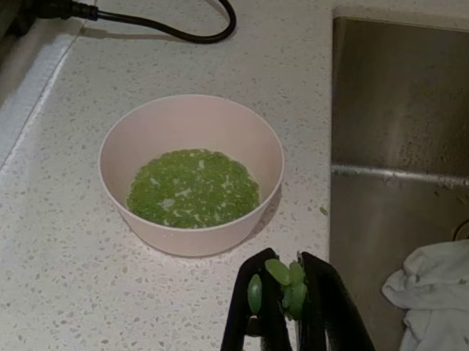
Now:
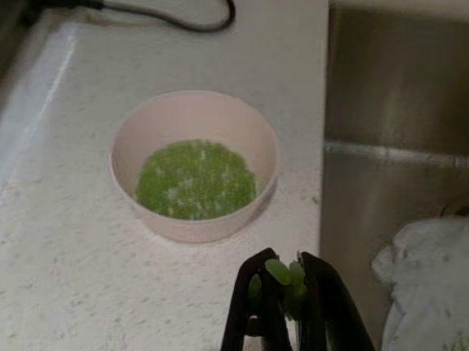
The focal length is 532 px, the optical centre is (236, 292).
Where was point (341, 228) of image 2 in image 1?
[348, 252]
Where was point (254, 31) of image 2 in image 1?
[256, 42]
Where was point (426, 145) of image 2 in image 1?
[434, 164]
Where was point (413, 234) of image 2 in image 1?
[425, 257]
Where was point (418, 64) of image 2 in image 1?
[425, 80]
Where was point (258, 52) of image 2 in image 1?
[259, 62]
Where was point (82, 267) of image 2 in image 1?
[67, 283]
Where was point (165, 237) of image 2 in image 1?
[159, 251]
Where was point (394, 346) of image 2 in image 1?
out of view
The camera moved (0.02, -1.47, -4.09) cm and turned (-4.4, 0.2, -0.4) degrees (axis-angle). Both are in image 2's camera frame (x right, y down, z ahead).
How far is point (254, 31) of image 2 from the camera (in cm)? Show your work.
Same point in image 1: (256, 42)
Lens distortion: small
Corrected for the turn = (256, 42) rotated by (4.4, -0.2, 0.4) degrees = (257, -10)
Disparity in y = -10 - 31 = -41 px
Pixels from centre = -10 - 292 = -302 px
Depth = (focal length * move down - pixels from centre * move ahead) / disparity = (532 * (-1.47) - (-302) * (-4.09)) / (-41) = (-782.04 - 1235.18) / (-41) = -2017.22 / (-41) = 49.2 cm
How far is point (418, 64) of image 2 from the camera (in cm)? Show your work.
Same point in image 1: (425, 80)
Lens distortion: small
Corrected for the turn = (425, 80) rotated by (4.4, -0.2, 0.4) degrees = (431, 33)
Disparity in y = 33 - 64 = -31 px
Pixels from centre = 33 - 292 = -259 px
Depth = (focal length * move down - pixels from centre * move ahead) / disparity = (532 * (-1.47) - (-259) * (-4.09)) / (-31) = (-782.04 - 1059.31) / (-31) = -1841.35 / (-31) = 59.4 cm
